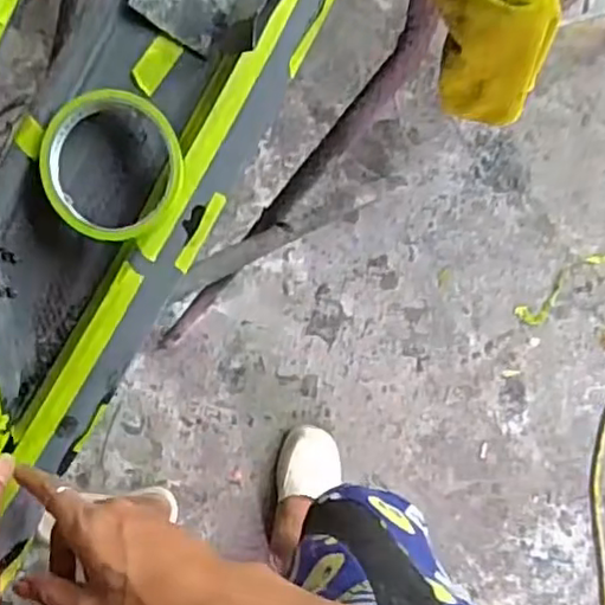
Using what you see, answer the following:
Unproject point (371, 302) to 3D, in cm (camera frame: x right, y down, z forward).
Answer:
(12.2, 0.3, 135.3)

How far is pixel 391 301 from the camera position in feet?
4.45

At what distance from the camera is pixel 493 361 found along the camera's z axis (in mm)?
1367

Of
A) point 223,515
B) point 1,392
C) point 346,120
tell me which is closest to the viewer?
point 1,392

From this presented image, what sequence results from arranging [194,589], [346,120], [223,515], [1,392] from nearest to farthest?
[194,589] → [1,392] → [346,120] → [223,515]

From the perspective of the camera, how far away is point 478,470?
1342mm

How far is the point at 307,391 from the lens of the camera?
1.34m

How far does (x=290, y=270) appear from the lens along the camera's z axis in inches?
53.24

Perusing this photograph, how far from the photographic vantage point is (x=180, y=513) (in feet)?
4.29

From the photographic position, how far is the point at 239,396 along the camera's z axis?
133.0cm

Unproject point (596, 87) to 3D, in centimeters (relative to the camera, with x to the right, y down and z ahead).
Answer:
(52.2, -38.1, 142.5)

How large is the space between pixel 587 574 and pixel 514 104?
3.234 feet

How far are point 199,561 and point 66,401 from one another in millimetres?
155

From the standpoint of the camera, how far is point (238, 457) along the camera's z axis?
1323mm

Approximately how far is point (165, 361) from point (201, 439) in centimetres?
16.0

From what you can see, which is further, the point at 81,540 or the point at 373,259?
the point at 373,259

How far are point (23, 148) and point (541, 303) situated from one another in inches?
43.48

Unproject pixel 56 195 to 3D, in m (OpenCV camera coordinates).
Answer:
(-0.155, -0.067, 0.454)

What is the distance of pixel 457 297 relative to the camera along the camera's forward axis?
1363mm

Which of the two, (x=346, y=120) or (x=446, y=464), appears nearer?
(x=346, y=120)

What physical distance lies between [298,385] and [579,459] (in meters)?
0.52

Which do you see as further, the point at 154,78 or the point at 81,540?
the point at 154,78

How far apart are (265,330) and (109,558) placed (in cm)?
96.5
